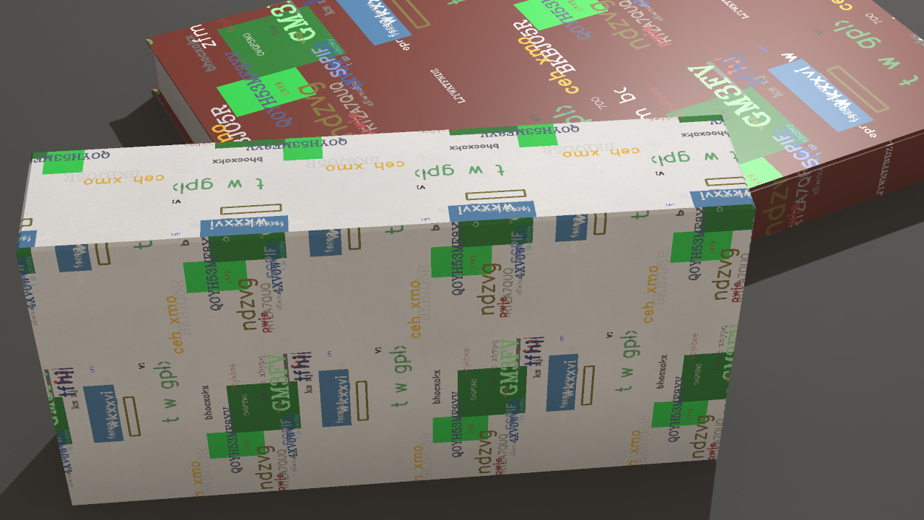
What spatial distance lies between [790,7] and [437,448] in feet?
0.781

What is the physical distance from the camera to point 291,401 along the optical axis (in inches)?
17.03

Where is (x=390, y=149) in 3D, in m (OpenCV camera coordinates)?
(-0.018, -0.028, 0.421)

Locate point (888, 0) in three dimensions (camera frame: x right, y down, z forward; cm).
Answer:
(16.3, -9.9, 64.2)

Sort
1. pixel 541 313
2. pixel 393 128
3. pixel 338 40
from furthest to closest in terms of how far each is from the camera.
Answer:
pixel 338 40, pixel 393 128, pixel 541 313

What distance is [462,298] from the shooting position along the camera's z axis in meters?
0.415

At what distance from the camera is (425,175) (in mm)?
413

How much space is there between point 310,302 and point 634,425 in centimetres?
9.9

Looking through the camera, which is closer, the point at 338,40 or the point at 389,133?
the point at 389,133

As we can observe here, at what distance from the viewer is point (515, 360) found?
431 millimetres

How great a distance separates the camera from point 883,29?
58.7 cm

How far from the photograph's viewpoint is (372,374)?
42.9 centimetres

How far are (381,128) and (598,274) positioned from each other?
14.9 cm

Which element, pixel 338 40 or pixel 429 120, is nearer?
pixel 429 120

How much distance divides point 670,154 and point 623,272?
32mm

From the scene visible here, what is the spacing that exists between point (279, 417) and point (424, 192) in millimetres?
74

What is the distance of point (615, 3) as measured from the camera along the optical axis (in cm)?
59.9

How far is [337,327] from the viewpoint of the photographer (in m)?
0.417

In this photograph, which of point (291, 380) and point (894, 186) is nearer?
point (291, 380)

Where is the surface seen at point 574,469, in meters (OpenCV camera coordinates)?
(0.031, 0.057, 0.461)

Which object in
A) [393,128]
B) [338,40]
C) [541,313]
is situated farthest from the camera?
[338,40]

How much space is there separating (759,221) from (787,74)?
63 mm

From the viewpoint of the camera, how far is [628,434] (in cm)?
45.4
